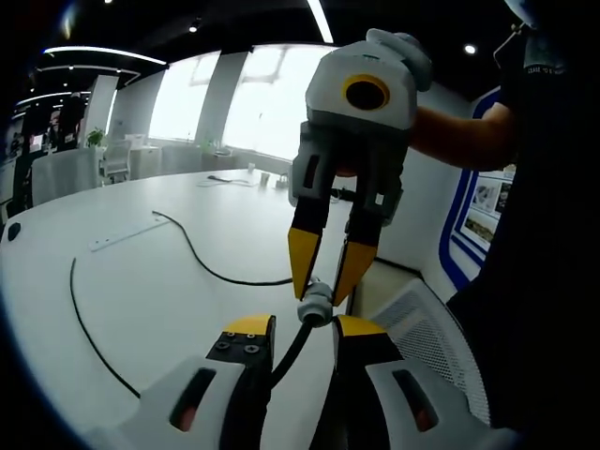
Where along the depth axis is the gland at x=316, y=304, counting from the camera?
0.119 m
depth of the surface at x=175, y=226
0.532 m
Is the camera closer to the surface at x=152, y=264 than to the surface at x=340, y=274? Write 1 for yes and 0 for no.
0
How far from the camera would you say the surface at x=221, y=140 is?
2.748 m
From the camera, how far is the surface at x=180, y=208?
0.659 m
From the camera's point of view, which is nearer: the surface at x=190, y=253 or the surface at x=179, y=112?
the surface at x=190, y=253
Distance of the surface at x=175, y=226 relative to the gland at x=316, y=304?
0.583 m
